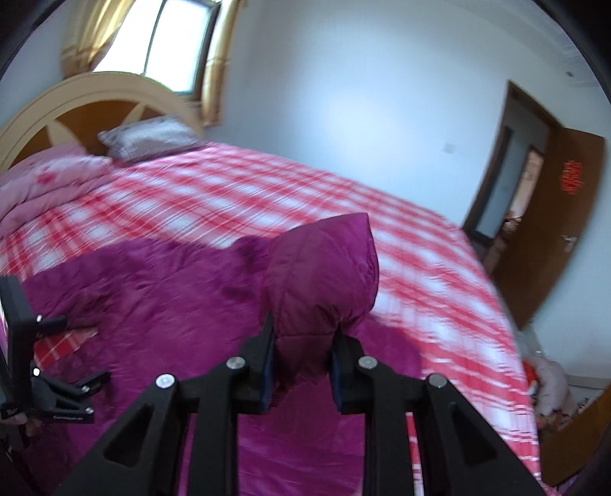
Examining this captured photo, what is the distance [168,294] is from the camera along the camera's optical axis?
0.309m

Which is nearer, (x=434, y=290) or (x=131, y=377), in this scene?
(x=131, y=377)

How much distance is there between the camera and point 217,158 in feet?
3.546

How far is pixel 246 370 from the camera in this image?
71 mm

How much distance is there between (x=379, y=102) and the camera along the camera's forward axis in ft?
5.182

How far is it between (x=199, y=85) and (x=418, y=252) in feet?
6.377

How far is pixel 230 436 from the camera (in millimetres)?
45

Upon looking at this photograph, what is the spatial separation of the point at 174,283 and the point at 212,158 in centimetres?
94.5

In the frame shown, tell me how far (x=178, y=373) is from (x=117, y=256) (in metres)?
0.255

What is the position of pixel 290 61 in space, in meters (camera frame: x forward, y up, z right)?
(1.575, 1.821, -0.073)

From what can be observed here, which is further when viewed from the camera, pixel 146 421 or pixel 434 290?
pixel 434 290

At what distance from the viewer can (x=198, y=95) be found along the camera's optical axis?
55.96 inches

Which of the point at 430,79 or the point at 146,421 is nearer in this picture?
the point at 146,421

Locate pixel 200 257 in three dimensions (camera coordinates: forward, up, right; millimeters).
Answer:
(395, 3, -175)

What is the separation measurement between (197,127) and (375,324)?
180.4 centimetres

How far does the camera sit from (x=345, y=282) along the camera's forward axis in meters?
0.098

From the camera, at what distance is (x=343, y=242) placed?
0.367ft
